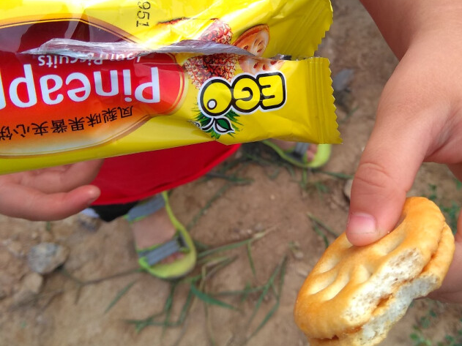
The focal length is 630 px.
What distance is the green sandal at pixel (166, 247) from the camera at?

Around 82.9 cm

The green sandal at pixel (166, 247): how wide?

Around 7.3 cm

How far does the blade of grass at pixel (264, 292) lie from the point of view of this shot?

Around 80.4 cm

